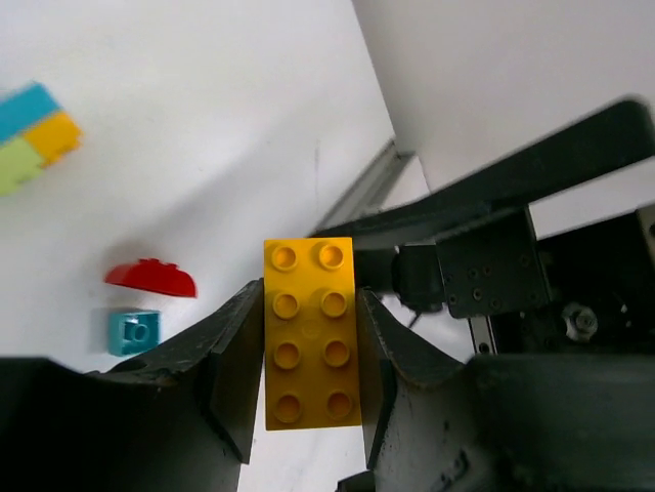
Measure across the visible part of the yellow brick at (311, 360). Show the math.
Actual size: about 6.2 cm
Endpoints: (309, 239), (313, 428)
Size in pixels = sqrt((313 - 309)^2 + (428 - 239)^2) = 189 px
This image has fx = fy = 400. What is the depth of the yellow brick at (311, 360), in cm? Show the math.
Depth = focal length * actual size / size in pixels = 400 * 6.2 / 189 = 13.1 cm
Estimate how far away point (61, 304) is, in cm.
28.0
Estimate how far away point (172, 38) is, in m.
0.359
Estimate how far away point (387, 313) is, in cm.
11.2
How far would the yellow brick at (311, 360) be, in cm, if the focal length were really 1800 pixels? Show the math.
Depth = focal length * actual size / size in pixels = 1800 * 6.2 / 189 = 59.0 cm
